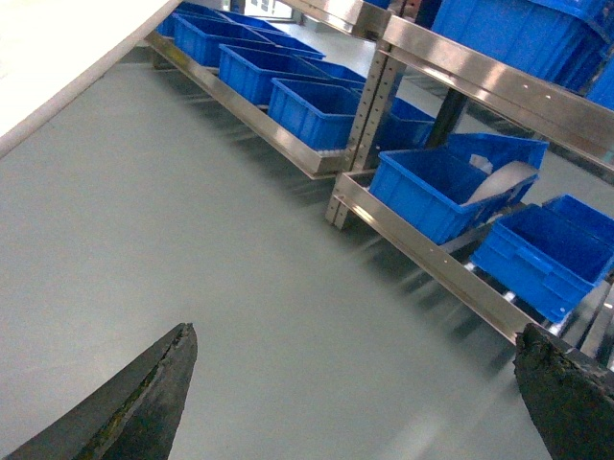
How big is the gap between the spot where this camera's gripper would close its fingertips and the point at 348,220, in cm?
168.9

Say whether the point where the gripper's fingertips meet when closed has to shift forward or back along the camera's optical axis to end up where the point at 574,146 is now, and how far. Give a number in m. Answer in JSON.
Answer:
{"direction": "forward", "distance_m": 0.756}

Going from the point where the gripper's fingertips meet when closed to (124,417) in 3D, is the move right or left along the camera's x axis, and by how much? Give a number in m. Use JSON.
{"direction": "left", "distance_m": 0.044}

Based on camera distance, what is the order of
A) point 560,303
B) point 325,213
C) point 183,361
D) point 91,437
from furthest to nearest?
point 325,213, point 560,303, point 183,361, point 91,437

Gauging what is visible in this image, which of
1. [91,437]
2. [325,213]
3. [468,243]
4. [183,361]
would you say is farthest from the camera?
[325,213]

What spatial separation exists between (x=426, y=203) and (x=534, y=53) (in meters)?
0.500

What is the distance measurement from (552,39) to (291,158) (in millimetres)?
1016

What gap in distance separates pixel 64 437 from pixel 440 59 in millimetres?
1183

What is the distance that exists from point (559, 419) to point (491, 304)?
3.845 feet

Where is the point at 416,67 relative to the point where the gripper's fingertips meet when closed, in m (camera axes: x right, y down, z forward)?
(0.291, -0.518, 1.009)

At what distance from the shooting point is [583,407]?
0.075 m

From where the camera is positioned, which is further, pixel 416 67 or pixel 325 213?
pixel 325 213

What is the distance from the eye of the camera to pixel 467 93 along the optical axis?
0.998 metres

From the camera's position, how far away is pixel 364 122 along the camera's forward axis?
1.496 meters

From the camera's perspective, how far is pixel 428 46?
107.3cm

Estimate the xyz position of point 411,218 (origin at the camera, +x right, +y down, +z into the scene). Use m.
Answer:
(0.335, -0.065, 1.316)

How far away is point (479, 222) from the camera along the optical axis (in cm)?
144.3

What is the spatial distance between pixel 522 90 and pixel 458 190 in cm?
77.9

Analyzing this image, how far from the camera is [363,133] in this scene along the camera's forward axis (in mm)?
1519

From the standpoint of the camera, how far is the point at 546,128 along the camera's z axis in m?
0.891

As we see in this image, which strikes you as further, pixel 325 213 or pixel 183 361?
pixel 325 213

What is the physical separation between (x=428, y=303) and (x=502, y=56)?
3.110ft

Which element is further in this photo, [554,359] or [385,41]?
[385,41]

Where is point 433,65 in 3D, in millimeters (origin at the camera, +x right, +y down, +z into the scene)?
(341, -491, 1089)

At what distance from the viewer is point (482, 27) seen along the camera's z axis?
39.42 inches

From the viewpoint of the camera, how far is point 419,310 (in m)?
1.539

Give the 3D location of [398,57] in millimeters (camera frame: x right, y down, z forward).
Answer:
(264, -561, 1183)
